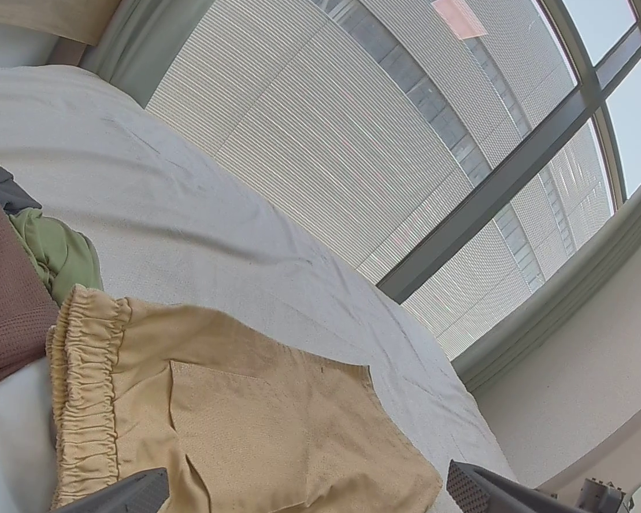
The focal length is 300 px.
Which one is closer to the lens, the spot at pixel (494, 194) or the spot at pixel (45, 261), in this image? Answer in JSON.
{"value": "spot at pixel (45, 261)"}
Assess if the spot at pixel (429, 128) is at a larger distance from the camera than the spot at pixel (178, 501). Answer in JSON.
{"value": true}
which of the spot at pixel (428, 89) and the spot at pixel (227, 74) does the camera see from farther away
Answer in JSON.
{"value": "spot at pixel (428, 89)"}
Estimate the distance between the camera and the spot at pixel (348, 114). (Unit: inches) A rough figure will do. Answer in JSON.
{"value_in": 46}
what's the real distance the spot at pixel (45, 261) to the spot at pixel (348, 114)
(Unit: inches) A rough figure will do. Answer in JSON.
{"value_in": 47}
